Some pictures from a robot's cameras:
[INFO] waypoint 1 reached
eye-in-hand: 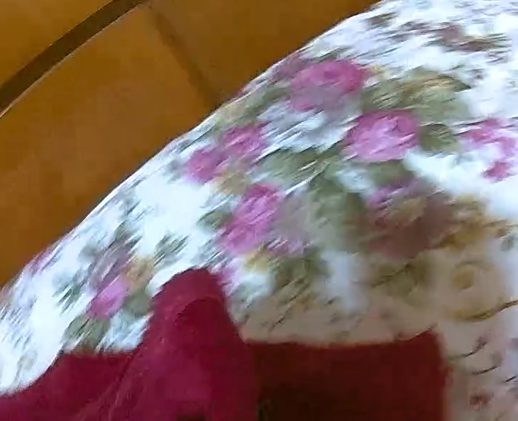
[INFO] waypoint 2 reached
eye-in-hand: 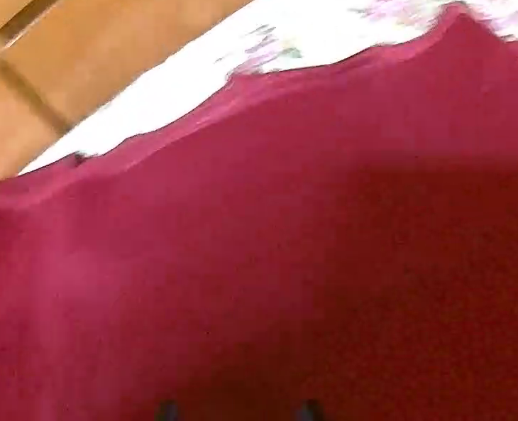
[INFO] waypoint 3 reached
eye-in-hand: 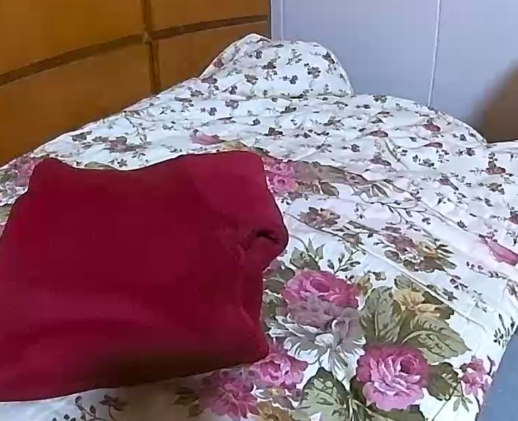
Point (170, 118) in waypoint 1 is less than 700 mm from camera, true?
yes
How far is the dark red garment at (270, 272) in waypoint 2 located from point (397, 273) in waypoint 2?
Estimated: 52 mm.
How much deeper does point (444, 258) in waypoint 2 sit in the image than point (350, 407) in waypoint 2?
I'd say 21 mm.
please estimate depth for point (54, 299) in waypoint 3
The camera is 253 mm from point (54, 299) in waypoint 3.
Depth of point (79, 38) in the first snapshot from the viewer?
The depth is 341 mm.
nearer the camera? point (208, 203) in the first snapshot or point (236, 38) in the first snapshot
Point (208, 203) in the first snapshot is closer.
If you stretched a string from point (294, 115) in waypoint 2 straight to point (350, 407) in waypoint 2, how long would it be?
My estimate is 157 mm.
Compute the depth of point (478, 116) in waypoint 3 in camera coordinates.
Close to 822 mm.
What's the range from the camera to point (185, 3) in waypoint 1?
Estimated at 368 mm.
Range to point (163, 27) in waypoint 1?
Depth: 369 mm.
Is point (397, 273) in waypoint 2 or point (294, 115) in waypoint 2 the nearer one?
Point (397, 273) in waypoint 2, it seems.
